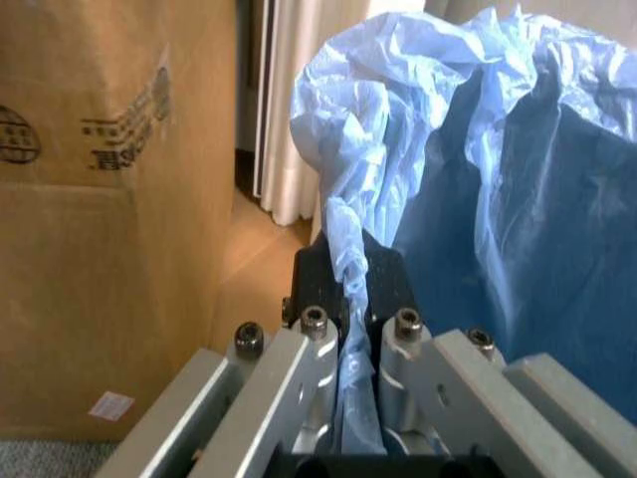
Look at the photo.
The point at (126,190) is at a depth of 7.3 in.
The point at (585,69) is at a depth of 6.0 in.
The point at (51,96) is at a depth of 5.9 in.
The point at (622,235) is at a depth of 6.6 in.
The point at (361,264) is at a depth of 4.0 in.
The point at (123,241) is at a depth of 8.0 in.
